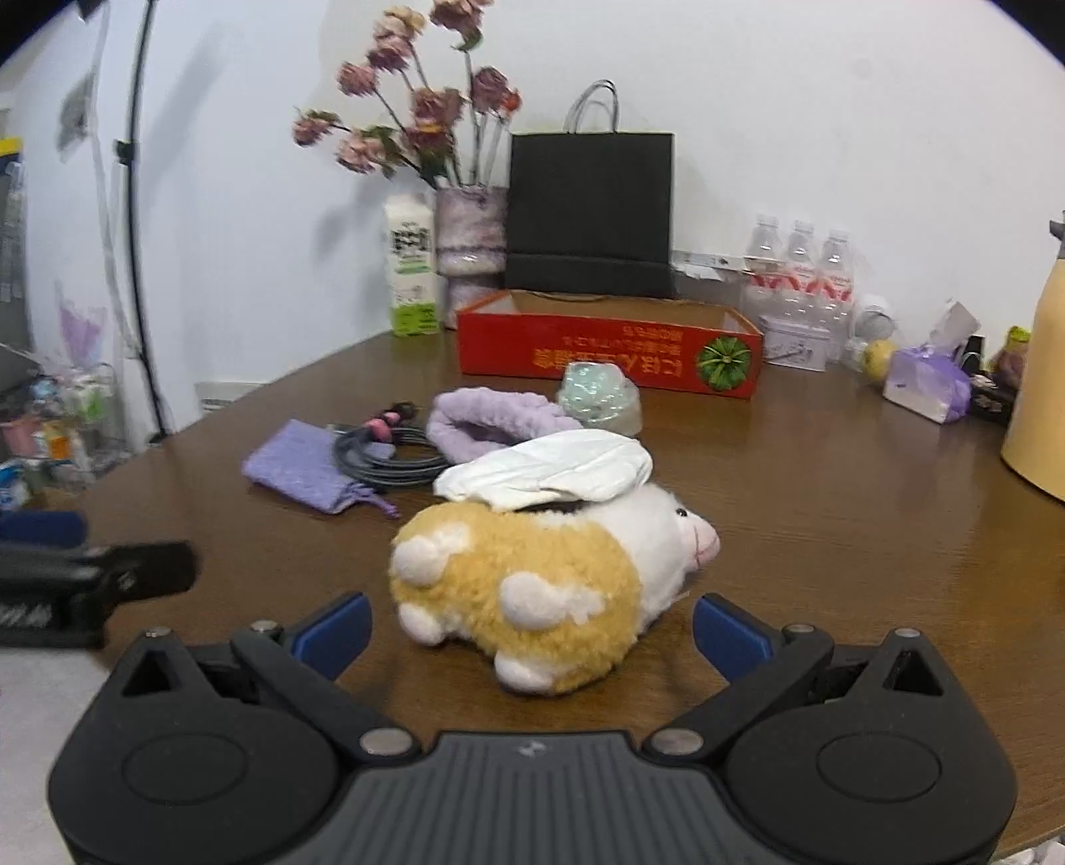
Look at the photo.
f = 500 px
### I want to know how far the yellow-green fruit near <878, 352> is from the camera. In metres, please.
0.563 metres

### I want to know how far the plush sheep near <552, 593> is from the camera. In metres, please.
0.155 metres

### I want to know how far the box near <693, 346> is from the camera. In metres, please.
0.481 metres

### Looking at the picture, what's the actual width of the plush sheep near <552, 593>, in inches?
2.6 inches

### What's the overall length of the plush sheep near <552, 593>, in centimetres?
12.0 centimetres

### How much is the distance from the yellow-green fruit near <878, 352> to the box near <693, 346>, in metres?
0.338 metres

